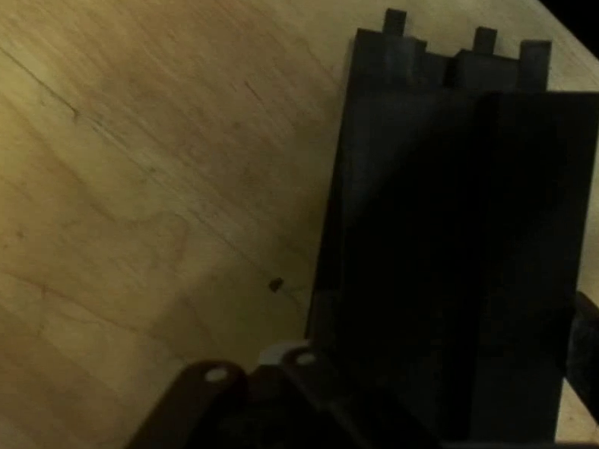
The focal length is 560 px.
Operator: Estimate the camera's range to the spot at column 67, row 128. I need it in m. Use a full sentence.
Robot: The distance from the camera to the spot at column 67, row 128 is 0.218m.
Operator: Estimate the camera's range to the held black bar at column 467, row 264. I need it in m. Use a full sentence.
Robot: The distance from the camera to the held black bar at column 467, row 264 is 0.142m.
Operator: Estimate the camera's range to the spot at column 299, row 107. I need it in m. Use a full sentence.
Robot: The distance from the camera to the spot at column 299, row 107 is 0.215m.
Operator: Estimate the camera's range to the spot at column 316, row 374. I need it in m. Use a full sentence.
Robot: The distance from the camera to the spot at column 316, row 374 is 0.114m.
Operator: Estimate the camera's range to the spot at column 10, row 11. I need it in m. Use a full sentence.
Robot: The distance from the camera to the spot at column 10, row 11 is 0.215m.
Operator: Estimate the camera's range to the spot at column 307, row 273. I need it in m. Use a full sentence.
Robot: The distance from the camera to the spot at column 307, row 273 is 0.219m.
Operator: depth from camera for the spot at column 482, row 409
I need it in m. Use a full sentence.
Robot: The distance between the lens and the spot at column 482, row 409 is 0.143m.
